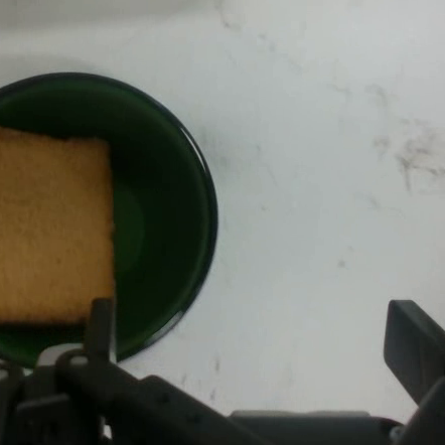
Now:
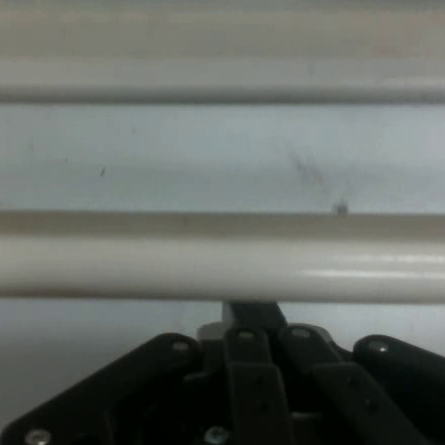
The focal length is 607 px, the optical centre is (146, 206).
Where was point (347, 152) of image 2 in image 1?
out of view
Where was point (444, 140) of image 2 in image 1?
out of view
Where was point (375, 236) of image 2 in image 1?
out of view
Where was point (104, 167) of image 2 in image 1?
out of view
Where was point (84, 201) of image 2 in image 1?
out of view
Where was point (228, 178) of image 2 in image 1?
out of view
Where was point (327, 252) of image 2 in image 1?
out of view
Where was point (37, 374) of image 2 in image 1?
out of view
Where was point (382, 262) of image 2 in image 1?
out of view
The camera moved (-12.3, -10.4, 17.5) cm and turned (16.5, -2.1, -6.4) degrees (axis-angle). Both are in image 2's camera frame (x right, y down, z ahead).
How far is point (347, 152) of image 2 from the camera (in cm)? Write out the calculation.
Same point in image 1: out of view, so can't triangulate
Estimated depth ≈ 27.4 cm
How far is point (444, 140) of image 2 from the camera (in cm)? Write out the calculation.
Same point in image 1: out of view, so can't triangulate
Estimated depth ≈ 27.4 cm
